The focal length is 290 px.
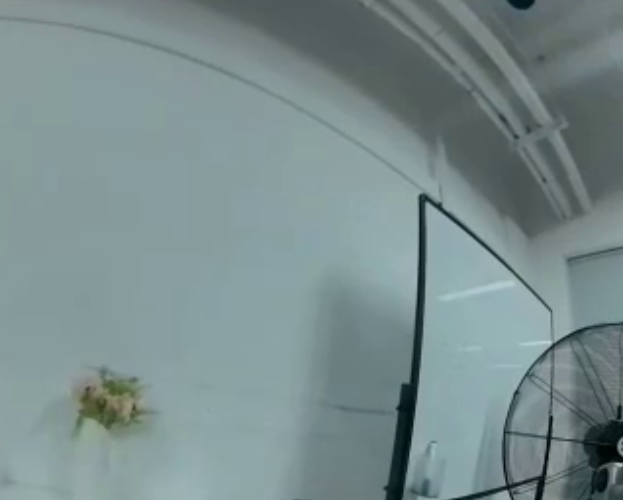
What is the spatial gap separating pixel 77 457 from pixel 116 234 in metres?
0.555

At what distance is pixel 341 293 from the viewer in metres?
1.038

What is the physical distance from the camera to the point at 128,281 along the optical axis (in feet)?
2.235

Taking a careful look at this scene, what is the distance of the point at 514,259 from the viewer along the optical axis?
2.152 meters

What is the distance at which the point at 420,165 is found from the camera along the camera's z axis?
1.668 m

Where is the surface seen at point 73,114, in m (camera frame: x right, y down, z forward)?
(-0.684, -0.459, 0.757)

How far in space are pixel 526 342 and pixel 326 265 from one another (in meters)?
1.016

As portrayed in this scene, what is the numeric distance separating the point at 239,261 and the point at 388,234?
0.696 meters

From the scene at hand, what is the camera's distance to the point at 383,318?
3.659 ft

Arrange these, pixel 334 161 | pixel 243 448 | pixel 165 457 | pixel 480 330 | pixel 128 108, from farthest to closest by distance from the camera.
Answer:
1. pixel 334 161
2. pixel 480 330
3. pixel 128 108
4. pixel 243 448
5. pixel 165 457

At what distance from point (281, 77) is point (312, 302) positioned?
984mm

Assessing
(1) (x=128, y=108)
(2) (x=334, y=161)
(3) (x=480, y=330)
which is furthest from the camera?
(2) (x=334, y=161)

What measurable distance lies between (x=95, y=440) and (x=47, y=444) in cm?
17.1

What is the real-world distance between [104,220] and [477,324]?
1181 mm

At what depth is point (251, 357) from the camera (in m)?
0.778

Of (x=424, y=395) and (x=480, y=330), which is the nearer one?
(x=424, y=395)

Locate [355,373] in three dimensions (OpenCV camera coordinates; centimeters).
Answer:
(16.0, 42.0, 95.5)

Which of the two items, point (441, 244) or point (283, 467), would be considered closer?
point (283, 467)

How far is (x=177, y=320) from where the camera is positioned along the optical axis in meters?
0.709

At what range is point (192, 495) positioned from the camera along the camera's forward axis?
54.3 cm

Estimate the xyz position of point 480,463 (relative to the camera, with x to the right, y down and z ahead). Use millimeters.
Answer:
(606, 677, 750)

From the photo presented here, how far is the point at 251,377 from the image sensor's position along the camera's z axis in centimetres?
75.6

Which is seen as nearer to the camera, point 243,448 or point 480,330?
point 243,448
